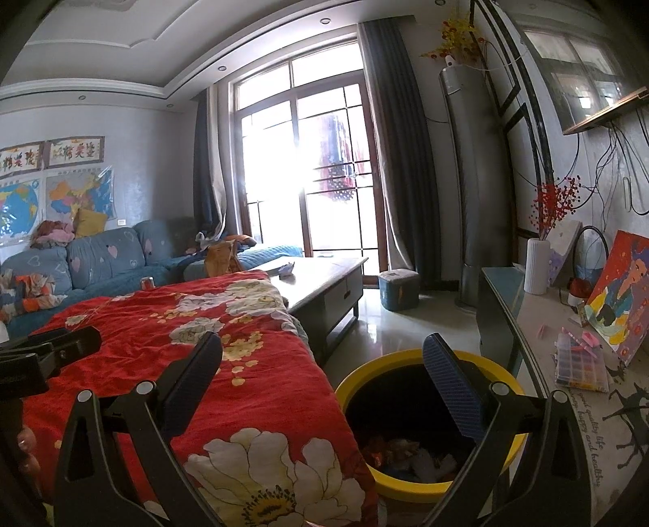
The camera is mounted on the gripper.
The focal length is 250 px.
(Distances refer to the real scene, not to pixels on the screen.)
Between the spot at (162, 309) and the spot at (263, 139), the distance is 2.63 m.
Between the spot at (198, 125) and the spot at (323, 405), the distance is 3.39 m.
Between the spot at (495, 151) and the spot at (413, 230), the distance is 0.90 m.
